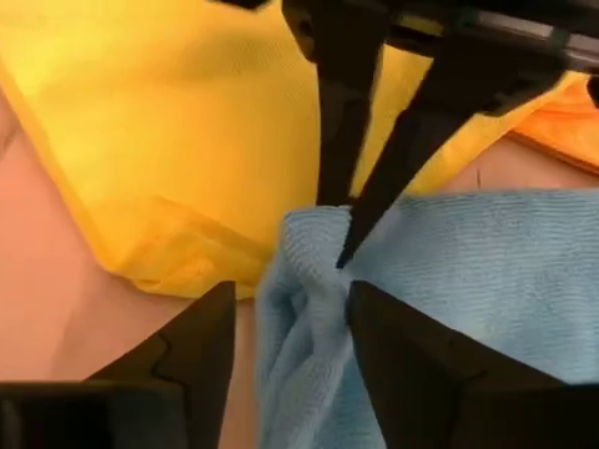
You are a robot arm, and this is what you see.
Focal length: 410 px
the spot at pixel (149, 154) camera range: 152 millimetres
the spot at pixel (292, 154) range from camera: 167 millimetres
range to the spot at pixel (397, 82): 189 millimetres
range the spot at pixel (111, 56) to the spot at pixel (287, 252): 115 millimetres
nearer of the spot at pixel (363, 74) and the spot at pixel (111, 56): The spot at pixel (363, 74)
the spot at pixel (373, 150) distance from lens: 174 millimetres
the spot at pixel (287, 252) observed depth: 124 millimetres
